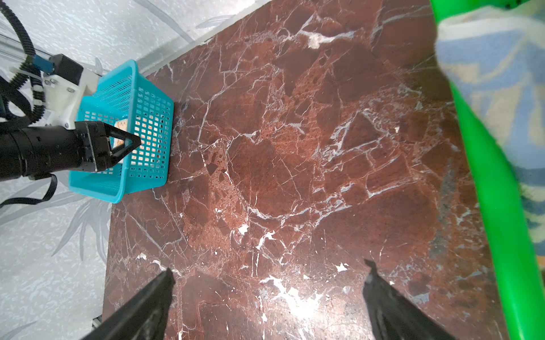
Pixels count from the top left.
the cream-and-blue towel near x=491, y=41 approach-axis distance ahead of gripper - 4.2 cm
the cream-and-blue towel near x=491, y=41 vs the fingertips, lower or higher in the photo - higher
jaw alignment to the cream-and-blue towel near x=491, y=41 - 10.5 cm right, 9.8 cm up
